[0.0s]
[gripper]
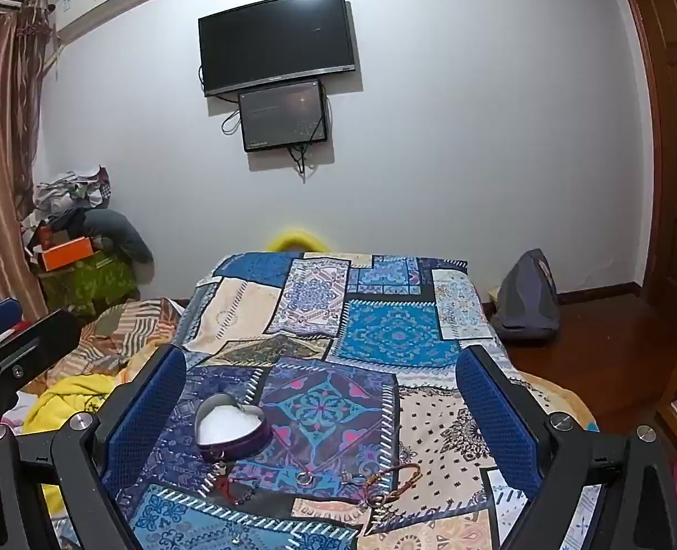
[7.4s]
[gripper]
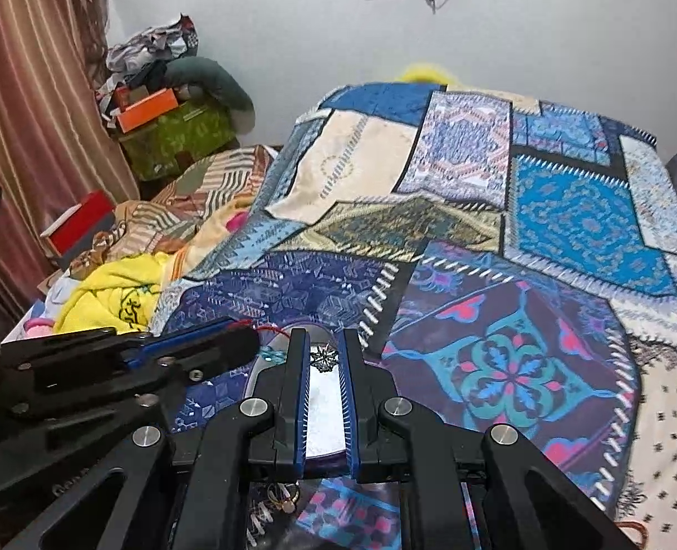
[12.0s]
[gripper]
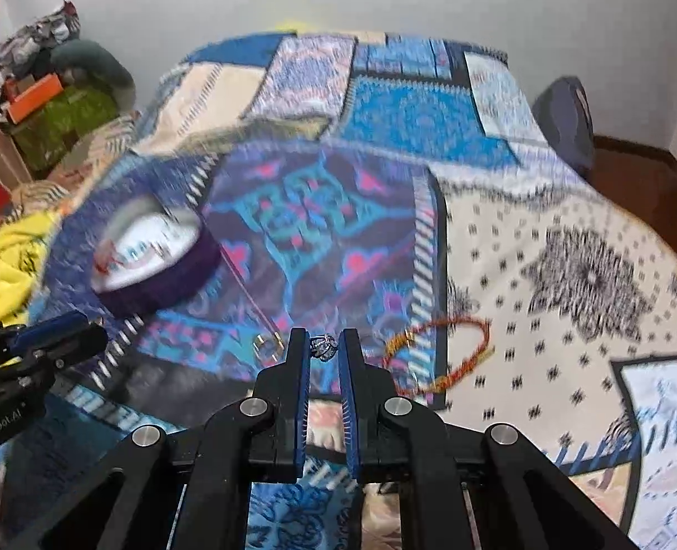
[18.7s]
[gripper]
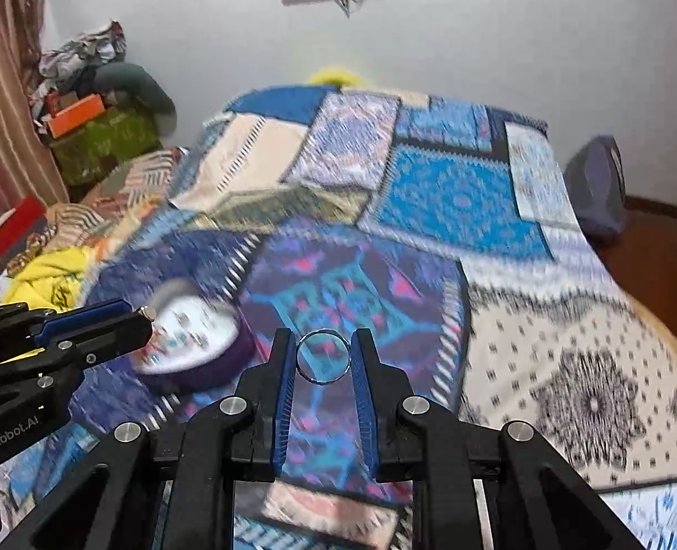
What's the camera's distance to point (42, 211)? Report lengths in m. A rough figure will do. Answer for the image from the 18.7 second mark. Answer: 0.9
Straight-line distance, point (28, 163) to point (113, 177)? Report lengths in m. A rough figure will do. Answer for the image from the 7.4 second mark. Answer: 0.5
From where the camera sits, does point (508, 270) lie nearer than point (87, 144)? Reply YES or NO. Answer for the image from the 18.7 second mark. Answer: YES
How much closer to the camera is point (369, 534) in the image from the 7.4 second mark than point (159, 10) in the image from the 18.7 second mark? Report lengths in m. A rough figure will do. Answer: 0.9
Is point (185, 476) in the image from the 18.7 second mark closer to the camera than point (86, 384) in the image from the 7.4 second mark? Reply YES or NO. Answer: YES
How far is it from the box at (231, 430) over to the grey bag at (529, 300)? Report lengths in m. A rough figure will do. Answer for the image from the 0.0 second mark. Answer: 1.4
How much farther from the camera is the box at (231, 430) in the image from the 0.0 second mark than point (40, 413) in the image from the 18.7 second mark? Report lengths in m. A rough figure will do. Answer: 0.3
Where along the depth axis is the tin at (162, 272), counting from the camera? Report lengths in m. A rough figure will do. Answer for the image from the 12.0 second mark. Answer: 0.2
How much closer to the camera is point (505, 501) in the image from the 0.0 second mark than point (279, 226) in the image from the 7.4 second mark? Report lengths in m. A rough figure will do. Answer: 0.2
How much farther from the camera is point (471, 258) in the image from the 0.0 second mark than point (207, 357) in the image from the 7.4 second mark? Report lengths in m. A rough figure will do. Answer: 1.5
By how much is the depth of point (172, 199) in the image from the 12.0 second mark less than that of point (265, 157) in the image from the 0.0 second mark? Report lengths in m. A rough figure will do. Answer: 1.3
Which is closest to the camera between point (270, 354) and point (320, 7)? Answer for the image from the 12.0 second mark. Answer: point (270, 354)
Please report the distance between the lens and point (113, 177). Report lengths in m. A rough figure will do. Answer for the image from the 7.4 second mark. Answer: 1.5
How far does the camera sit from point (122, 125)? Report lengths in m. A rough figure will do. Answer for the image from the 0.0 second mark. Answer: 1.5
